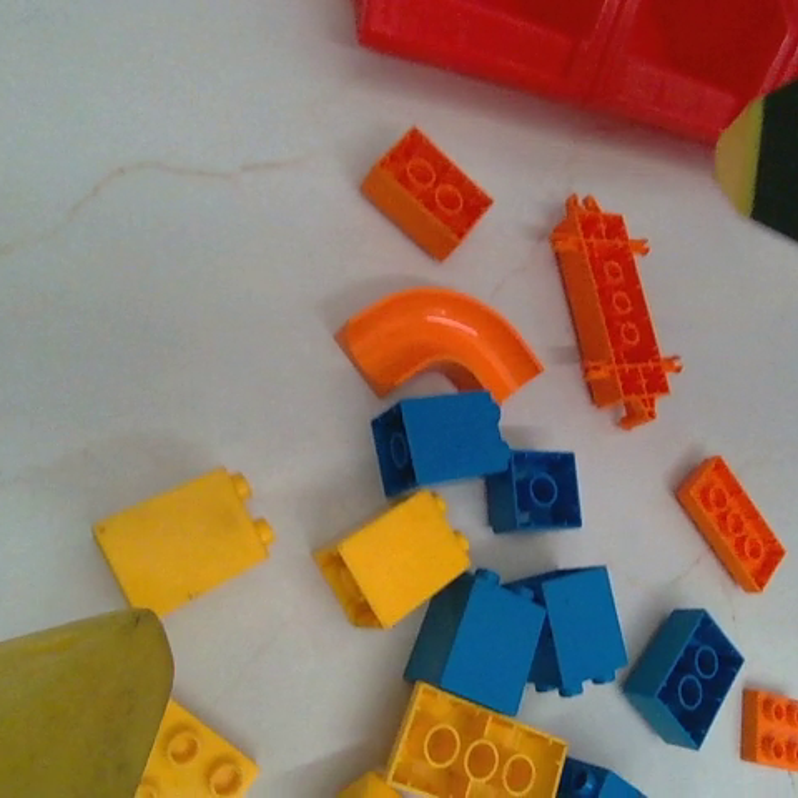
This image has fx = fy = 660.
A list of the two items meant to run from left to right was accidentally written right to left. Which item heads that mistaken list, the yellow brick near (173, 547) or the blue lego near (679, 682)? Answer: the blue lego
If the aim is to nudge the blue lego near (679, 682) so it ends up nearer the yellow brick near (173, 547), should the gripper contact the blue lego near (679, 682) on its left or right side from the camera's perspective? Answer: right
Turn the image upside down: which of the yellow brick near (173, 547) or the blue lego near (679, 682) would now appear lower? Answer: the yellow brick
